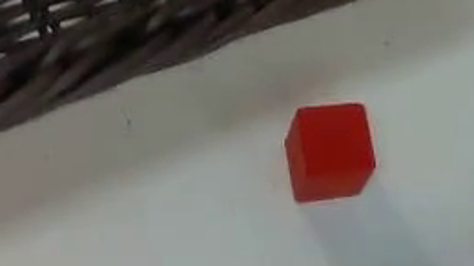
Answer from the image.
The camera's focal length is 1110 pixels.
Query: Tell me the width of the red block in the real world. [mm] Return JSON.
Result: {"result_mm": 36}
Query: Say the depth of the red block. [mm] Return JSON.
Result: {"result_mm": 427}
